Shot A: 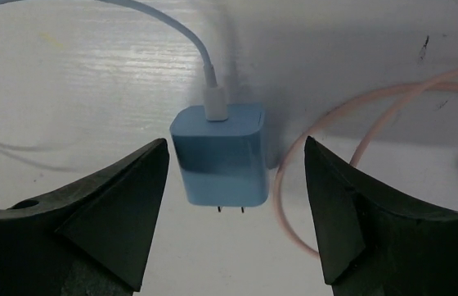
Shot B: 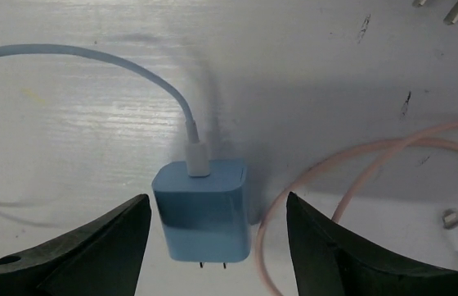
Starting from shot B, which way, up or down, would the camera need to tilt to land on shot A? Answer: Down
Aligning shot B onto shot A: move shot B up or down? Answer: Up
